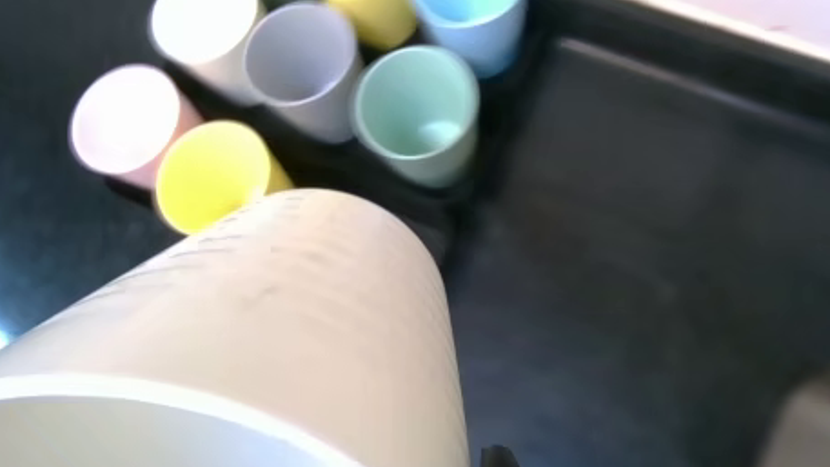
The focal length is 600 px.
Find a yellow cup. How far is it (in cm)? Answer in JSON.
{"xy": [222, 171], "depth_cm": 37.1}
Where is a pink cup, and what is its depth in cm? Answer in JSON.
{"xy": [137, 113], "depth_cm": 38.3}
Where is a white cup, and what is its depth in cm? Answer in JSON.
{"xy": [209, 9], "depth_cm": 40.0}
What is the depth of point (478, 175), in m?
0.427
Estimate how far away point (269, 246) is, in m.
0.109
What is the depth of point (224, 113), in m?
0.433
